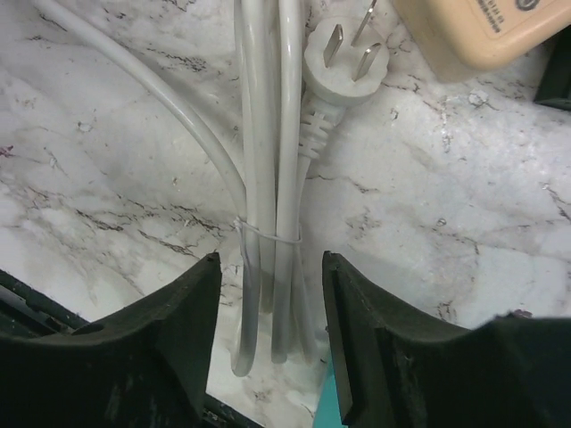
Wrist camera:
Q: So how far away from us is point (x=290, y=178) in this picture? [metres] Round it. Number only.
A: 0.13
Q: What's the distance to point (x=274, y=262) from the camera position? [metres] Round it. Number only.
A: 0.15
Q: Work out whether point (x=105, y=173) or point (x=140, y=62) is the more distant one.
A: point (x=105, y=173)
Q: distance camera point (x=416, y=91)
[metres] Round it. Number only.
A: 0.15
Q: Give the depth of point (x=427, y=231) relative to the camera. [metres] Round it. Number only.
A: 0.17
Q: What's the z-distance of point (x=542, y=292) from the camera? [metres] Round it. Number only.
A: 0.16
